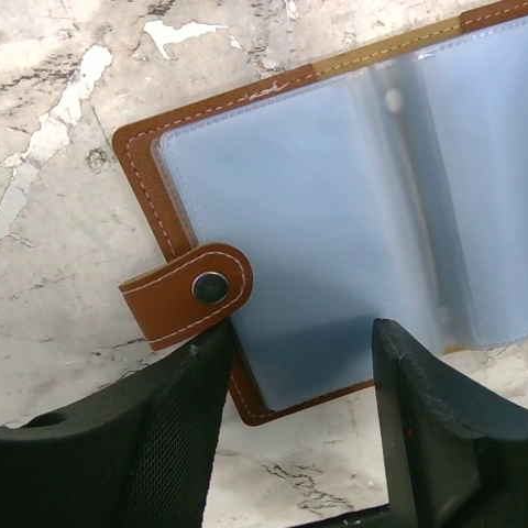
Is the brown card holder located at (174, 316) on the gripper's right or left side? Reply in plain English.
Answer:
That's left.
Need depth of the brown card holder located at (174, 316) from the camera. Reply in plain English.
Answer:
Approximately 135 mm.
